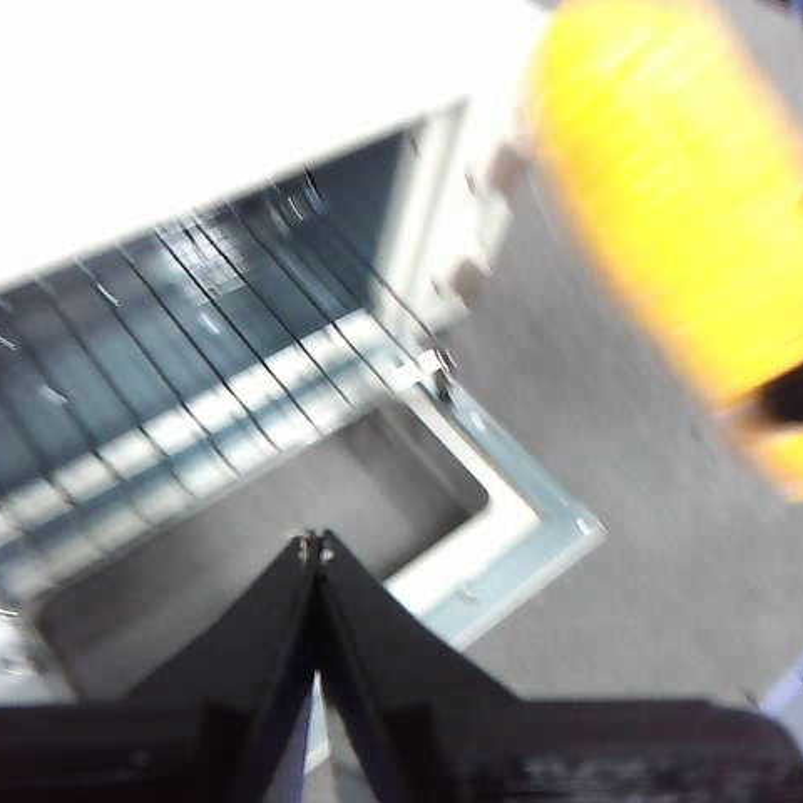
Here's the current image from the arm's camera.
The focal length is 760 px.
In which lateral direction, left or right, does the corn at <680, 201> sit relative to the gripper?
right
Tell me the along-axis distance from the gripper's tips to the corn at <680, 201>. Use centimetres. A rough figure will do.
8
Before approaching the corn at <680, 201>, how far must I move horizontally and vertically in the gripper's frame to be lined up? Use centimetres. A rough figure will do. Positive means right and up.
8, 5
